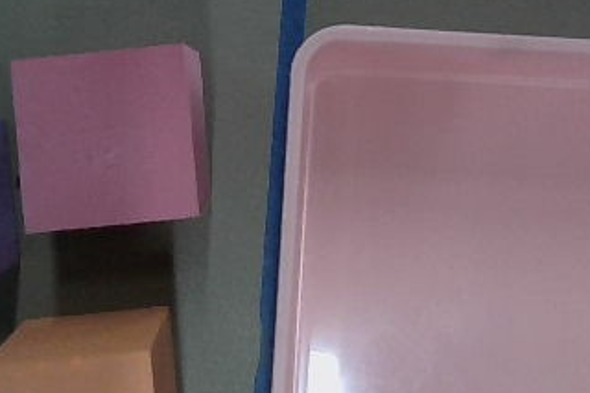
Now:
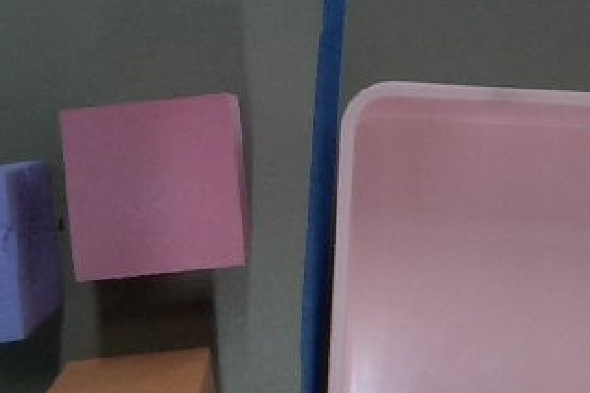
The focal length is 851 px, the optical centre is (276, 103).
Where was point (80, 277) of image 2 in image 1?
[30, 229]
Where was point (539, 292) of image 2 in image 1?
[501, 252]
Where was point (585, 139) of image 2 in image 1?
[549, 98]
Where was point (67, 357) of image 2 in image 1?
[23, 315]
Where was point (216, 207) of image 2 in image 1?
[170, 158]
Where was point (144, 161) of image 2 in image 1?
[97, 111]
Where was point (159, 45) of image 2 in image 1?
[120, 0]
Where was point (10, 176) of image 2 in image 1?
out of view
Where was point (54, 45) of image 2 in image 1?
out of view
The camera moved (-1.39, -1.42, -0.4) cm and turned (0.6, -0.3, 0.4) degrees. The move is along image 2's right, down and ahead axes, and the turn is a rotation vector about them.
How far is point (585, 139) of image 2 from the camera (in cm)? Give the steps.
Same point in image 1: (549, 98)
Lens distortion: small
Without the rotation = (549, 98) rotated by (-0.6, 0.3, -0.4) degrees = (554, 105)
Shift in y = 105 − 139 = -34 px
Pixels from centre = 105 − 103 = 2 px
Depth = (focal length × move down − pixels from centre × move ahead) ÷ shift = (851 × (-1.42) − 2 × (-0.4)) ÷ (-34) = (-1208.42 − (-0.8)) ÷ (-34) = -1207.62 ÷ (-34) = 35.5 cm
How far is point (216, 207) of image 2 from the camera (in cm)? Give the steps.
Same point in image 1: (170, 158)
Lens distortion: small
Without the rotation = (170, 158) rotated by (-0.6, 0.3, -0.4) degrees = (175, 168)
Shift in x = 175 − 216 = -41 px
Pixels from centre = 175 − 276 = -101 px
Depth = (focal length × move right − pixels from centre × move ahead) ÷ shift = (851 × (-1.39) − (-101) × (-0.4)) ÷ (-41) = (-1182.89 − 40.4) ÷ (-41) = -1223.29 ÷ (-41) = 29.8 cm
